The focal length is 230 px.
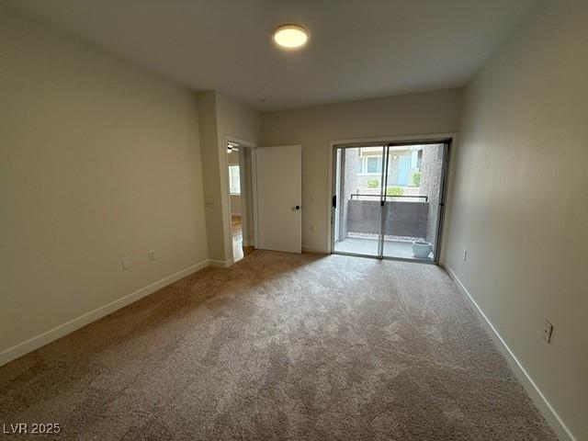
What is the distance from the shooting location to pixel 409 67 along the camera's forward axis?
2.50 m

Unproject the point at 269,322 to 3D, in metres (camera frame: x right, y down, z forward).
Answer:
(-0.23, 0.96, 2.12)

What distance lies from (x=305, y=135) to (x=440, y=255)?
295 cm

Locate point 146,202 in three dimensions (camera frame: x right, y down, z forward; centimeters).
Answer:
(-168, -20, 258)

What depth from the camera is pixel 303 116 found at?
3.92 meters

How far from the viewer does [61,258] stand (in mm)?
1911

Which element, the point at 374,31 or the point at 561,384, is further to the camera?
the point at 374,31

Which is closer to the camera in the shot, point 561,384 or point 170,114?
point 561,384

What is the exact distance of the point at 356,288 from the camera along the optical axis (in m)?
2.81

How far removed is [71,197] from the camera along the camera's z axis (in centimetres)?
194

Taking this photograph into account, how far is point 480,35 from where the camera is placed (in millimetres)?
1932

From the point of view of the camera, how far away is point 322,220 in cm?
409

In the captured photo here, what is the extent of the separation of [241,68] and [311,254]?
2.98 meters

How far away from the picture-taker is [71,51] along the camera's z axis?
75.0 inches

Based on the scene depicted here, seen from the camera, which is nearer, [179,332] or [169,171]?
[179,332]

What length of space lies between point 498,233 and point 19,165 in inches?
149

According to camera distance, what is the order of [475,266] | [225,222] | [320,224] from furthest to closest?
[320,224]
[225,222]
[475,266]

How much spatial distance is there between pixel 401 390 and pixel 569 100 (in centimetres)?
193

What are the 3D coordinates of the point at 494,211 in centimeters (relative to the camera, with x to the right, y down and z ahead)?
(178, -8, 200)

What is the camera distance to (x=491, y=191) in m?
2.08

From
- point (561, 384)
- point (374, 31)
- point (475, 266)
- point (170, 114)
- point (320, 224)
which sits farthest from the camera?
point (320, 224)

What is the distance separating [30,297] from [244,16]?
2.71 m

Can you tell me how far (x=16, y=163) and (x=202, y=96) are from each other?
2097mm
